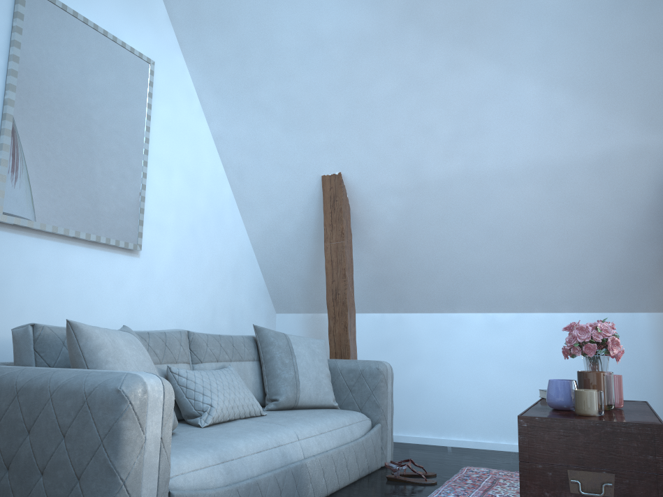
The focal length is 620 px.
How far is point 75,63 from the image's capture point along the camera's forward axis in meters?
3.24

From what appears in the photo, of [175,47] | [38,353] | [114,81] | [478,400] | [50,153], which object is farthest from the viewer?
[478,400]

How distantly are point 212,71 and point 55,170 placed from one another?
1.44 meters

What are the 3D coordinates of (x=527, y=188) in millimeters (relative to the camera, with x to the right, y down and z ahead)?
(1229, -379, 3870)

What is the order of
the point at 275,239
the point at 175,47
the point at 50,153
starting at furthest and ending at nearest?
the point at 275,239, the point at 175,47, the point at 50,153

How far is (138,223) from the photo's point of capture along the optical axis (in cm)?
363

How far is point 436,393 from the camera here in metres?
4.54

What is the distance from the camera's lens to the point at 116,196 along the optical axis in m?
3.48

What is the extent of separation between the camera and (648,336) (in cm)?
405

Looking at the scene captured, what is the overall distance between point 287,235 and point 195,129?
3.39 ft

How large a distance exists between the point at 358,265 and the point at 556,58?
1992 millimetres

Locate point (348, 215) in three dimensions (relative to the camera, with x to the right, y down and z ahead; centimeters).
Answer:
(12, -23, 434)

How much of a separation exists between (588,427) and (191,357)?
1919 mm

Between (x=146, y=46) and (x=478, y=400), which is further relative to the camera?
(x=478, y=400)

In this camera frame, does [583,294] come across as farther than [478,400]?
No

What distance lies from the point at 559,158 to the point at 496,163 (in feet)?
1.21

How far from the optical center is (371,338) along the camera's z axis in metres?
4.81

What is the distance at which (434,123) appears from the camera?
3.84 m

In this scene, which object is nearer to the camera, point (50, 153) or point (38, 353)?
point (38, 353)

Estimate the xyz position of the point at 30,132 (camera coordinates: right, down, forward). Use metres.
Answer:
(-1.44, -0.55, 2.97)

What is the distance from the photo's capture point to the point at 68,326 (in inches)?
82.9

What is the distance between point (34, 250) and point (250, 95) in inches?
70.3

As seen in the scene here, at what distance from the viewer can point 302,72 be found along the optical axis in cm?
394
